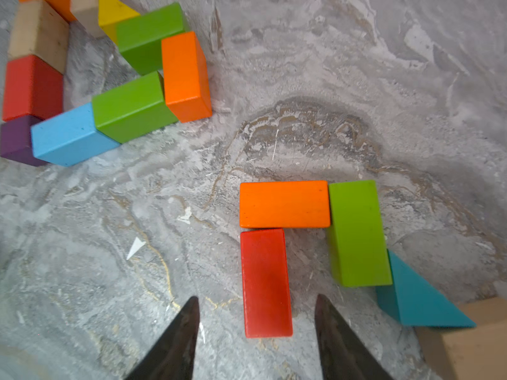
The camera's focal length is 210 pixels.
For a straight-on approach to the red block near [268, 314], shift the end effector 0.5 cm to the right and 3.6 cm down.
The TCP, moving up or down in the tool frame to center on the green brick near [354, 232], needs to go 0.4 cm up.
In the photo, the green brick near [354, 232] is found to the right of the gripper.
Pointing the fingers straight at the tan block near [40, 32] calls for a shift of 21.2 cm to the left and 12.1 cm up.
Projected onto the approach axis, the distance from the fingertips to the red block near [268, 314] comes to 2.2 cm.
